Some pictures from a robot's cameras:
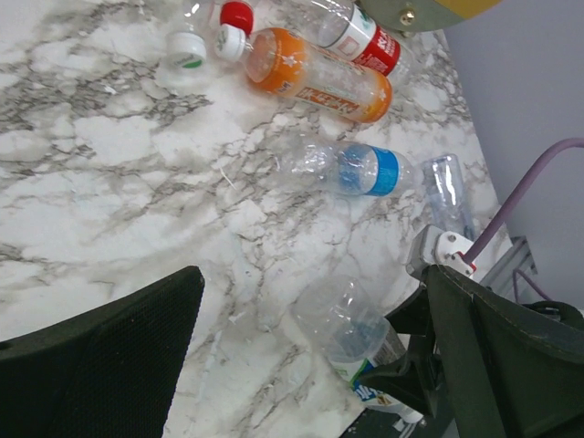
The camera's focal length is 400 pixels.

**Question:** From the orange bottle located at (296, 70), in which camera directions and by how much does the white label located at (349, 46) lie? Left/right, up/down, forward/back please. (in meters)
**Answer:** right 0.058 m, up 0.065 m, forward 0.090 m

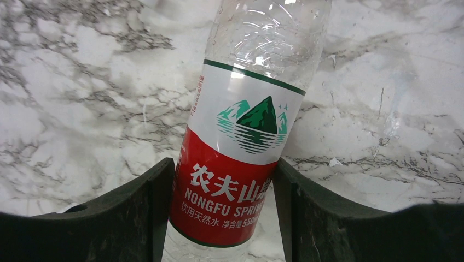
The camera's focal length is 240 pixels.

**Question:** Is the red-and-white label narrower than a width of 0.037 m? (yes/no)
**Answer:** no

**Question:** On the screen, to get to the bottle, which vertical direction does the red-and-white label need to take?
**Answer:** up

